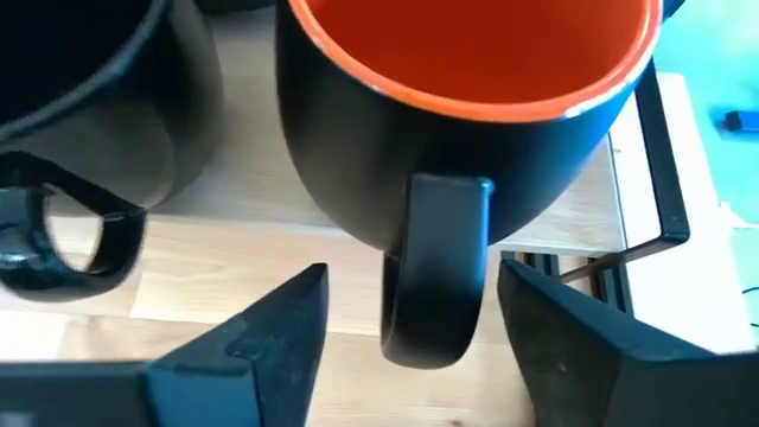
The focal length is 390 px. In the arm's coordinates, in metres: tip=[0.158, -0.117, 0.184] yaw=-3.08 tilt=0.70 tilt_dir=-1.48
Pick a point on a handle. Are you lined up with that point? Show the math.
Handle: at (38, 276)
Spot straight below the gripper: (416, 278)
Offset right in the image ≈ -0.109 m
Offset up in the image ≈ 0.000 m
Image right, in the arm's axes = (cos(yaw), sin(yaw)) = (cos(-3.08), sin(-3.08)) = (-0.998, -0.062)
Image up, in the arm's axes = (-sin(yaw), cos(yaw)) = (0.062, -0.998)
Move = offset right × image right + offset up × image up = -0.109 × (-0.998, -0.062) + 0.000 × (0.062, -0.998) = (0.109, 0.007) m
New position = tip + move = (0.158, -0.117) + (0.109, 0.007) = (0.267, -0.110) m
Length of the move = √(0.109² + 0.007²) = 0.109 m
Lined up (within 0.02 m)? 0.109 ≥ 0.02, so no
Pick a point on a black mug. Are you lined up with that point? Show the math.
Black mug: at (112, 101)
Spot straight below the gripper: (416, 278)
Offset right in the image ≈ -0.078 m
Offset up in the image ≈ 0.039 m
Image right, in the arm's axes = (cos(yaw), sin(yaw)) = (cos(-3.08), sin(-3.08)) = (-0.998, -0.062)
Image up, in the arm's axes = (-sin(yaw), cos(yaw)) = (0.062, -0.998)
Move = offset right × image right + offset up × image up = -0.078 × (-0.998, -0.062) + 0.039 × (0.062, -0.998) = (0.080, -0.034) m
New position = tip + move = (0.158, -0.117) + (0.080, -0.034) = (0.238, -0.151) m
Length of the move = √(0.080² + (-0.034)²) = 0.087 m
Lined up (within 0.02 m)? 0.087 ≥ 0.02, so no
